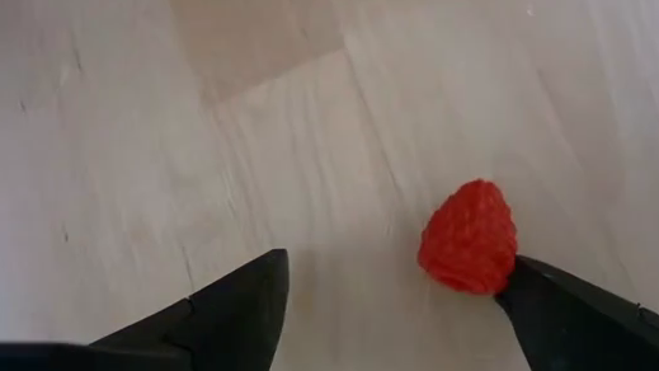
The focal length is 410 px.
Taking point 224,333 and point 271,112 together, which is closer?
point 224,333

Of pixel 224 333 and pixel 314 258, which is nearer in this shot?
pixel 224 333

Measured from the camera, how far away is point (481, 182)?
91mm

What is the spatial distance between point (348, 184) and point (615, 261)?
0.068 meters

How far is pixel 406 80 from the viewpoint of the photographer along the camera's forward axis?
0.356ft

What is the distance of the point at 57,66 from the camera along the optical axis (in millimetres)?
132

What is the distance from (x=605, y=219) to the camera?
95 mm

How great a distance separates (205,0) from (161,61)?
0.022m

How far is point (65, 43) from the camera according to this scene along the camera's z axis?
13.2 centimetres

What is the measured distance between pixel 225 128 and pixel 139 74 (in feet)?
0.107

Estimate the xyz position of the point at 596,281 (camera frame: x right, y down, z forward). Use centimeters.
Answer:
(6.4, 2.3, 9.4)

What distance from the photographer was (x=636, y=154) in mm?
95

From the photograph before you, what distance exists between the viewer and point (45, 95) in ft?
0.433

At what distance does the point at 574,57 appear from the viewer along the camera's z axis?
3.94 inches

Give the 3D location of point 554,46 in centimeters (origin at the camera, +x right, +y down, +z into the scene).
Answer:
(5.7, -3.5, 10.1)

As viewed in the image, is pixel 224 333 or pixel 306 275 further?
pixel 306 275
